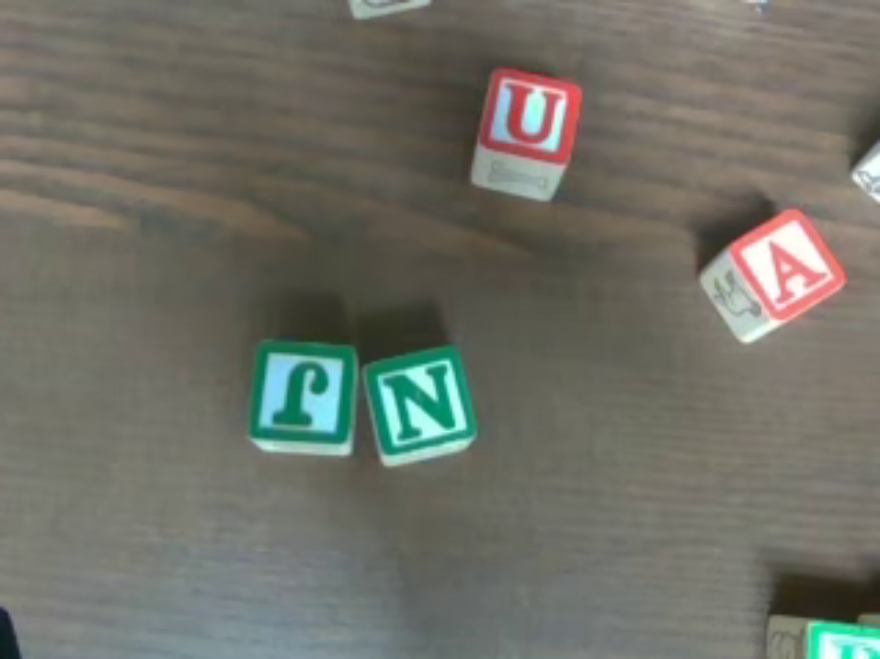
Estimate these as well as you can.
Would the red-lettered cube @ column 771, row 277 have to shift to the right or to the left to be centred horizontally in the shot?
A) right B) left

B

Is the red-lettered cube @ column 771, row 277 over 2cm across?
A) No B) Yes

B

Taking the green-lettered cube @ column 304, row 370 as the fixed target, in which direction, right or left, must the red-lettered cube @ column 771, row 277 travel within the frame?
A) right B) left

B

Is the width of the green-lettered cube @ column 304, row 370 shorter than 5cm?
A) No B) Yes

B

